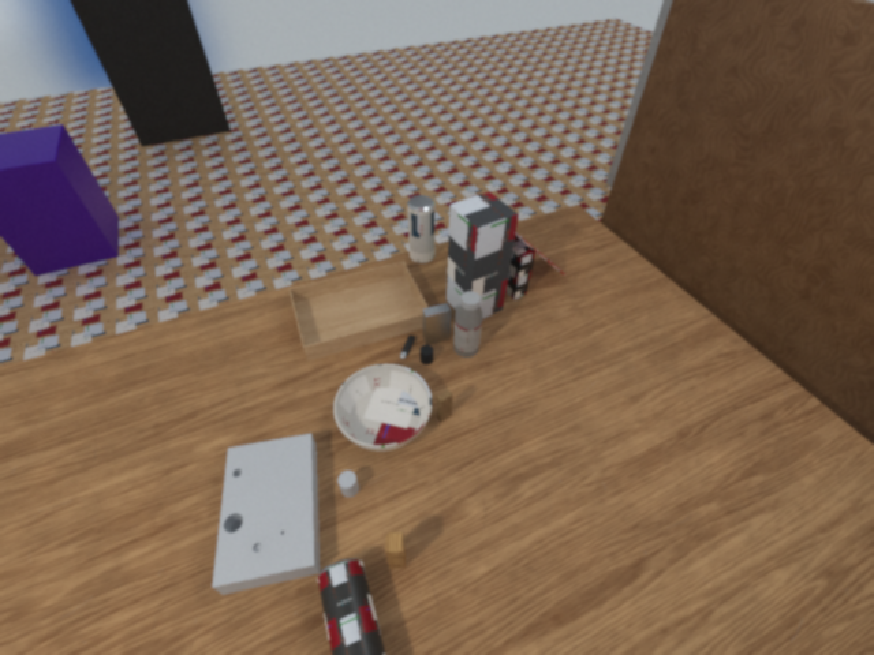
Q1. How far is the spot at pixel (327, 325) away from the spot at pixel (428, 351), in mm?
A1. 204 mm.

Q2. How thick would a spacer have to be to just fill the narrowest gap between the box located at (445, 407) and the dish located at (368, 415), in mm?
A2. 8 mm.

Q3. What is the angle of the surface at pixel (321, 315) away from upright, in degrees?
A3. 90°.

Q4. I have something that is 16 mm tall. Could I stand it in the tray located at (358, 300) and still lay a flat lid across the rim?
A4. Yes.

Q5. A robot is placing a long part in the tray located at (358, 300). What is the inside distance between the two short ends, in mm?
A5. 221 mm.

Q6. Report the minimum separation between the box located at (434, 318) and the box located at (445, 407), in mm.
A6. 136 mm.

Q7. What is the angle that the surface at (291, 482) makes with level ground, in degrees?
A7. 0°.

